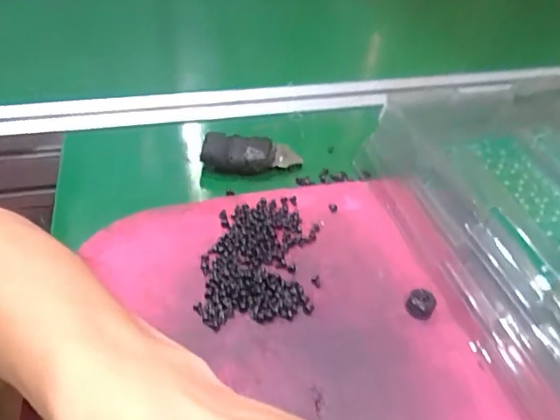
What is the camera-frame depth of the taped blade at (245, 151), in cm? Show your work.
Opposite edges: (201, 150), (303, 162)
Real size across the line of sight ≈ 7.4 cm
Size in the image = √((303 - 201)² + (162 - 150)²) = 103 px
Focal length ≈ 510 px
Distance from the camera = focal length · real size / size in the image = 510 · 7.4 / 103 = 36.6 cm
